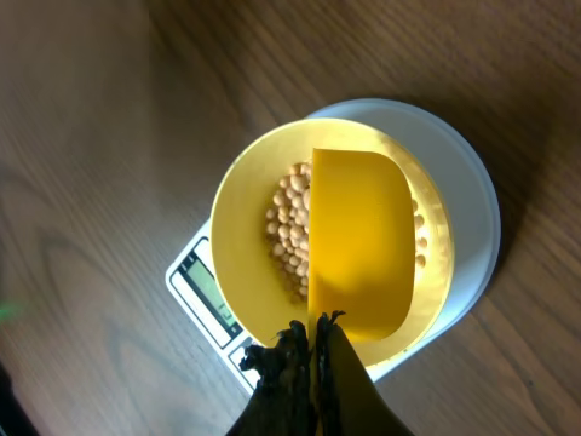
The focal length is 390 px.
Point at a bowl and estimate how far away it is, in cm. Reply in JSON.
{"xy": [248, 277], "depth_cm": 21.6}
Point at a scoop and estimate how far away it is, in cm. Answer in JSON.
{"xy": [361, 216], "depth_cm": 11.8}
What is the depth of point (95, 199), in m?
0.338
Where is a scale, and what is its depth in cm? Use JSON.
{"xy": [442, 150], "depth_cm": 20.1}
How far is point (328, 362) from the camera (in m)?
0.074
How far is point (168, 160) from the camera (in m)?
0.308
